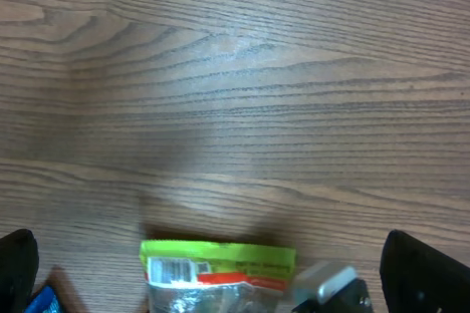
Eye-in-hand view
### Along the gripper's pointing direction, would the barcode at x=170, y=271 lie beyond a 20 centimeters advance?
no

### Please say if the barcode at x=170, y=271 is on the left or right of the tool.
left

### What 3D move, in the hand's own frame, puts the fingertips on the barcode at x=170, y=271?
2.9 centimeters left / 15.9 centimeters down / 13.0 centimeters forward

